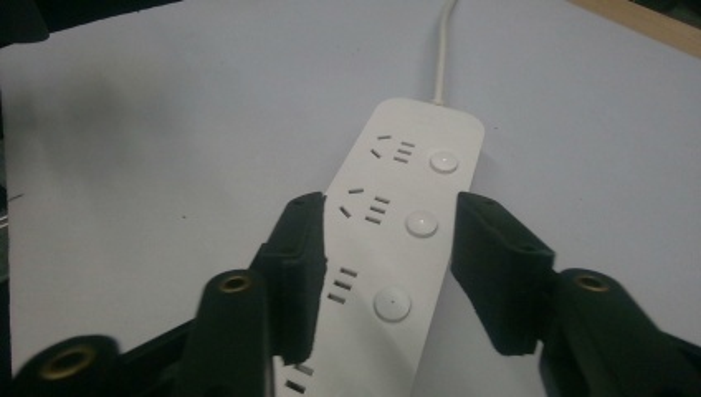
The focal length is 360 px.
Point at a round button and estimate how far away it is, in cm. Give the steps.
Pixel: (392, 301)
Edges: (378, 312), (409, 296)
Span in the image = √((409 − 378)² + (312 − 296)²) = 35 px
True span ≈ 1.4 cm
Distance from the camera = focal length × true span / span in the image = 360 × 1.4 / 35 = 14.4 cm
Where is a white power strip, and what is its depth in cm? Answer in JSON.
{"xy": [407, 169], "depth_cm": 19.3}
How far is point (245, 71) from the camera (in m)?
0.307
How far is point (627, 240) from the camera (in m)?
0.199
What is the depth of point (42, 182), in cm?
23.5
